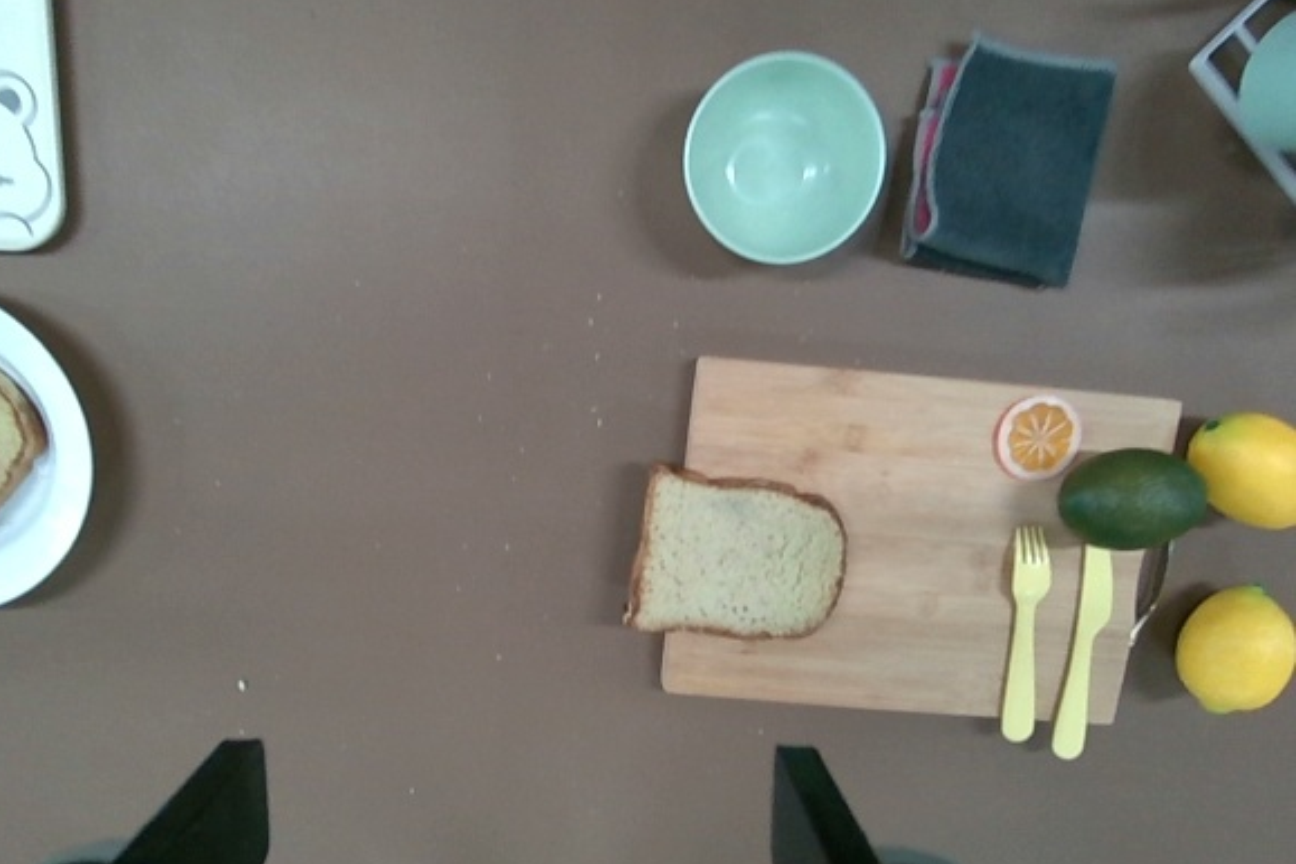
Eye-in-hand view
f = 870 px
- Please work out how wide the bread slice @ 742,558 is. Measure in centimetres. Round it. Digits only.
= 14
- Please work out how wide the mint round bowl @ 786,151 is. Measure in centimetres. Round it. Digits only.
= 12
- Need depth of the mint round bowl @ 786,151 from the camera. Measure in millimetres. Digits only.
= 543
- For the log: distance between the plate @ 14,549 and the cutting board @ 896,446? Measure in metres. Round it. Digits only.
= 0.60
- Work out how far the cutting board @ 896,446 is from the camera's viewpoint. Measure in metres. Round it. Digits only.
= 0.58
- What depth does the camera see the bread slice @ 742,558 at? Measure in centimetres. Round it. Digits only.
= 58
